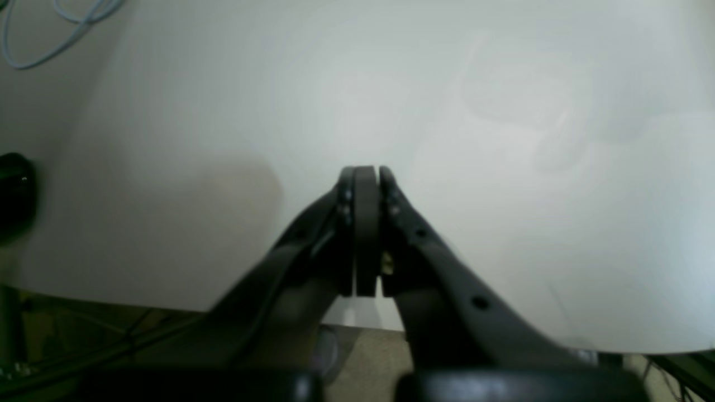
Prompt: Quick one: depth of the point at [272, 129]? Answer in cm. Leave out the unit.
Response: 19

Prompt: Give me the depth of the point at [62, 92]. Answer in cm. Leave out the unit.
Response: 26

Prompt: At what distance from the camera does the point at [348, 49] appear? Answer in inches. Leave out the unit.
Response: 7

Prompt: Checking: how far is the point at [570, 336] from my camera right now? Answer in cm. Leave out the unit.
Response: 14

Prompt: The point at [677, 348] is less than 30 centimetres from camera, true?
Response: yes

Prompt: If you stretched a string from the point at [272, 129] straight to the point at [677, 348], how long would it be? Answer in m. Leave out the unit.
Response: 0.23

